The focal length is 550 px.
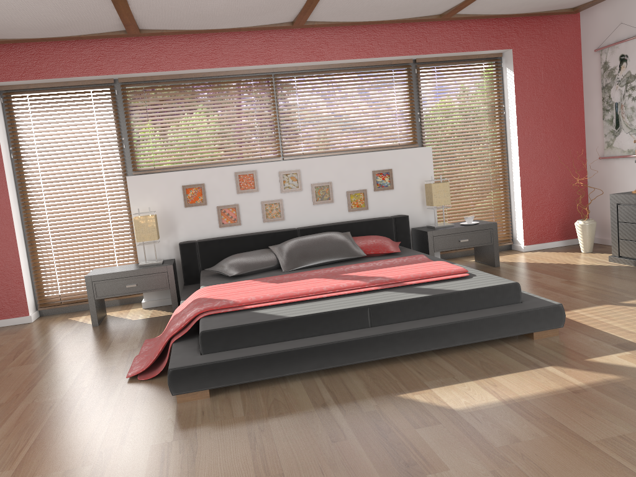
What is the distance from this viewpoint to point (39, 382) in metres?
3.27

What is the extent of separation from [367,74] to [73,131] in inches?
113

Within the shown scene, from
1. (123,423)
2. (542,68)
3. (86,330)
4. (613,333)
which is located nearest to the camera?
(123,423)

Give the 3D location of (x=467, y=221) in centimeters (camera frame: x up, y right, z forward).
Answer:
(16, 142, 525)

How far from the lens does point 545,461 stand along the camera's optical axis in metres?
1.89

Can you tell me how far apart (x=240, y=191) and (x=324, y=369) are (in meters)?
2.60

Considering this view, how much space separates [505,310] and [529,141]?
3.23 metres

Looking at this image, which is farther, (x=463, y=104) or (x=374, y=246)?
(x=463, y=104)

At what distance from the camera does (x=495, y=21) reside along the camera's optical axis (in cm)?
556

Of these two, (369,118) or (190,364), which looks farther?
(369,118)

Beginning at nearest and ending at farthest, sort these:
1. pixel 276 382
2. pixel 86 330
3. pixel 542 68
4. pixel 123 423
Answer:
pixel 123 423 < pixel 276 382 < pixel 86 330 < pixel 542 68

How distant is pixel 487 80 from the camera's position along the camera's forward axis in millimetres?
5807

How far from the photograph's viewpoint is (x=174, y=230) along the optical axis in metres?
5.01

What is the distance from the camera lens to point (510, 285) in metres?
3.20

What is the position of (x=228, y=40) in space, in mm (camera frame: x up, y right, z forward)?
(1812, -822, 5044)

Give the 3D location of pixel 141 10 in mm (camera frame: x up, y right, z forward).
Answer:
(1661, -1289, 4018)

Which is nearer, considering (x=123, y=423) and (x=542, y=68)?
(x=123, y=423)

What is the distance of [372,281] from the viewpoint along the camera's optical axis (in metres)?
3.43

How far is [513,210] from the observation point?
5970 mm

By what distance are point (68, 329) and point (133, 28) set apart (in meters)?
2.50

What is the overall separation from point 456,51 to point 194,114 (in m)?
2.66

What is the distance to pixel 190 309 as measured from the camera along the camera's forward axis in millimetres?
3303

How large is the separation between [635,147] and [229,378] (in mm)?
4516
